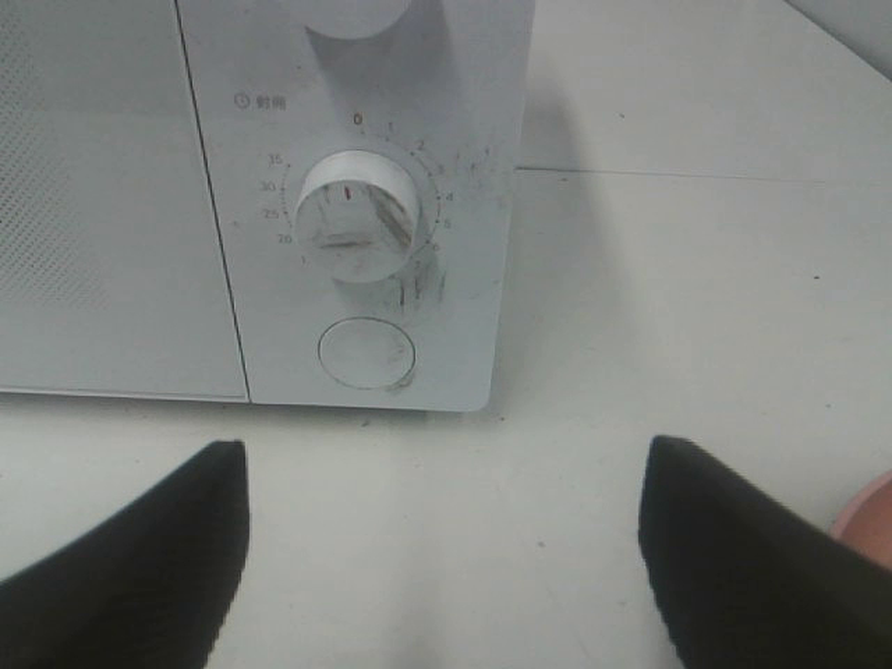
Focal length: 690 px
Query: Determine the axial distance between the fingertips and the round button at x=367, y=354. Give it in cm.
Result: The forward offset of the round button at x=367, y=354 from the gripper's fingertips along the approach axis is 13.1 centimeters.
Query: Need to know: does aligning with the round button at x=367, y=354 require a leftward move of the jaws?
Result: Yes.
